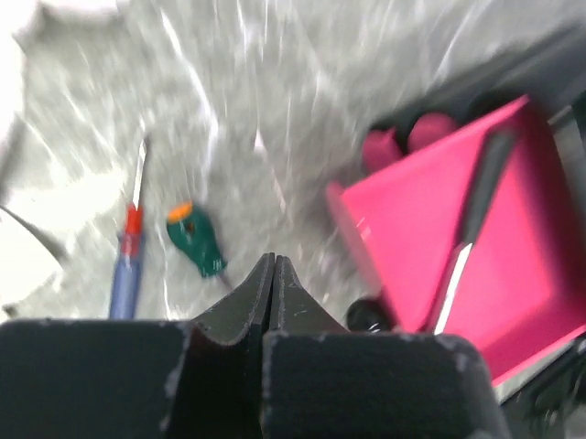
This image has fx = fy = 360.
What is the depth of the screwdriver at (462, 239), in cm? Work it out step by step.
Actual span ≈ 14.0 cm
Edge pixels: (429, 327), (505, 130)
Apparent span = √((505 - 429)² + (327 - 130)²) = 211 px
Distance from the camera = focal length × actual span / apparent span = 360 × 14.0 / 211 = 23.9 cm
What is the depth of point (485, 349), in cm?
26.3
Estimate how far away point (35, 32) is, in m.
0.25
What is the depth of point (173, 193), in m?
0.29
